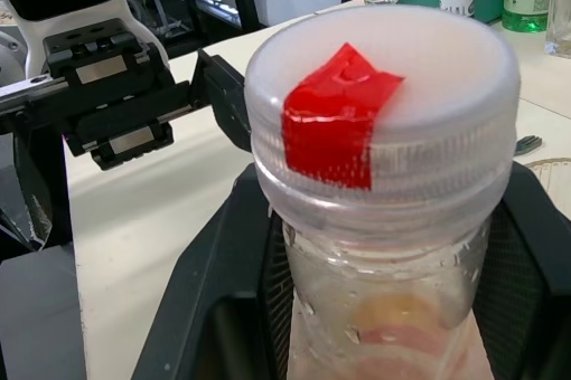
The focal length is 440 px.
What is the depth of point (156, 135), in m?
0.193
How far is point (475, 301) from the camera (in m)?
0.077
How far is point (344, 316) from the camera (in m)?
0.072
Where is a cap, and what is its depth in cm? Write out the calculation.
Pixel: (381, 103)
Edges: (251, 124), (514, 124)
Span in the image = 514 - 251 = 263 px
True span ≈ 3.6 cm
Depth = focal length · true span / span in the image = 440 · 3.6 / 263 = 6.0 cm
